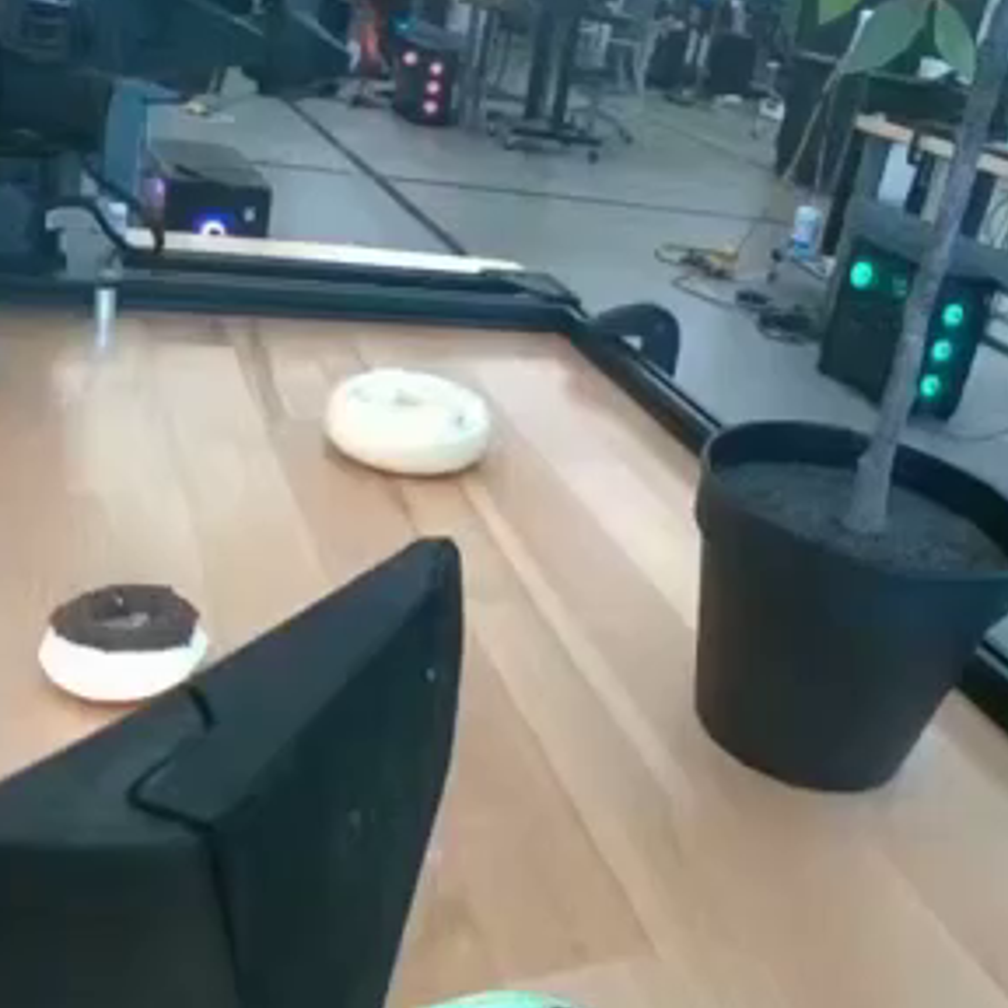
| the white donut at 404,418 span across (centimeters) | 8.3 |
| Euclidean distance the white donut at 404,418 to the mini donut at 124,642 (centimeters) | 22.3 |
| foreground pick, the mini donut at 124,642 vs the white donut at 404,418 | mini donut |
